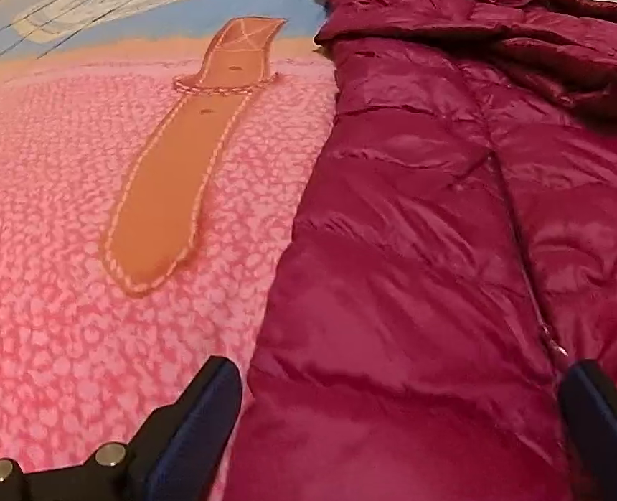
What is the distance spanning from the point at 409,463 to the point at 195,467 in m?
0.043

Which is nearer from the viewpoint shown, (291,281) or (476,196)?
(291,281)

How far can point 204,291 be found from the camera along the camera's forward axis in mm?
126

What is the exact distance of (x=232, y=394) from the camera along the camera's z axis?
97 mm

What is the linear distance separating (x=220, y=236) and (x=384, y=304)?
0.063m

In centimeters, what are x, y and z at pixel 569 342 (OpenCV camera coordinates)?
(6.6, 2.5, 9.8)

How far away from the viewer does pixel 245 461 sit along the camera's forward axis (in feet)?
0.282

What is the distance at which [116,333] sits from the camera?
11.5cm

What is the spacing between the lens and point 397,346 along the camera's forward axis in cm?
9.7

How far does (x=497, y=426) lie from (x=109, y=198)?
15.1 centimetres

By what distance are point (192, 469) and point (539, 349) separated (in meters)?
0.086

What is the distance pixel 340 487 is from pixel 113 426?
0.187 feet

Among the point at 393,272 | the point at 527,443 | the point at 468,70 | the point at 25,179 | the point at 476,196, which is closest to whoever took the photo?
the point at 527,443

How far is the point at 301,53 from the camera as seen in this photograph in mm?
266

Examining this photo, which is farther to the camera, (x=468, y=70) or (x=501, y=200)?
(x=468, y=70)

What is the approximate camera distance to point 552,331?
0.101 meters

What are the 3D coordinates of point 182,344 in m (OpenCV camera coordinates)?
(-0.034, 0.024, 0.113)

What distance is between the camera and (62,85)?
0.252m

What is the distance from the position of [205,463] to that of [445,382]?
55mm

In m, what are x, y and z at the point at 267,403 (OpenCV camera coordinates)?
(-0.010, 0.033, 0.093)

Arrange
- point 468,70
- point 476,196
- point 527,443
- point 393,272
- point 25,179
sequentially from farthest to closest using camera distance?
1. point 468,70
2. point 25,179
3. point 476,196
4. point 393,272
5. point 527,443

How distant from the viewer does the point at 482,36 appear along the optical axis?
8.30 inches

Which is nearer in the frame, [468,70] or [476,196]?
[476,196]
